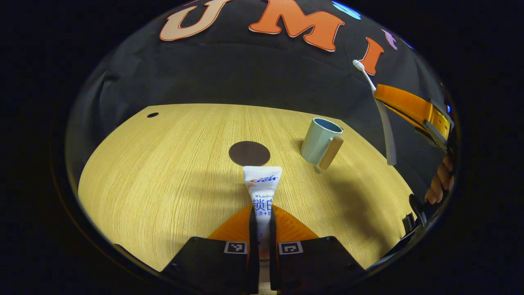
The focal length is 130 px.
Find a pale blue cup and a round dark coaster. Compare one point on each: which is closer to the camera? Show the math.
Pale blue cup: pixel (320, 139), depth ≈ 29.5 cm
Round dark coaster: pixel (249, 153), depth ≈ 32.7 cm
Comparison: 29.5 < 32.7
Closer to the camera: pale blue cup
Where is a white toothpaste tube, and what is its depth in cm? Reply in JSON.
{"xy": [263, 189], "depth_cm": 14.5}
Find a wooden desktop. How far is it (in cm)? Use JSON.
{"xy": [163, 172], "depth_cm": 22.3}
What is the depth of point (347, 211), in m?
0.221
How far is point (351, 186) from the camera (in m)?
0.285
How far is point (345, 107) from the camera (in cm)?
60.4
